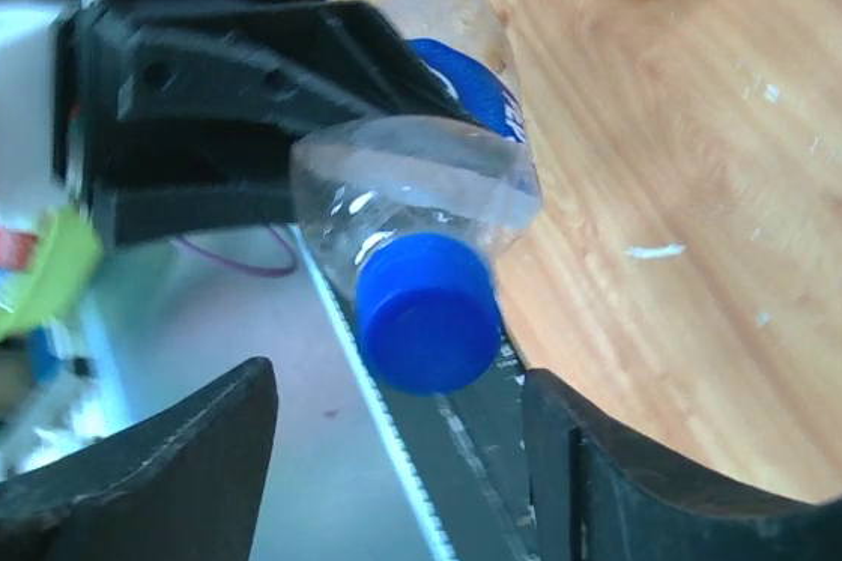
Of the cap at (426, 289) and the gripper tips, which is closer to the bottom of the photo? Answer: The gripper tips are closer to the bottom edge than the cap at (426, 289).
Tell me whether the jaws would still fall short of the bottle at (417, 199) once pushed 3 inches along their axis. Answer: No
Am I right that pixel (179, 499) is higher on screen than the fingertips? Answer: No.
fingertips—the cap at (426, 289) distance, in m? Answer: Around 0.03 metres to the cap at (426, 289).
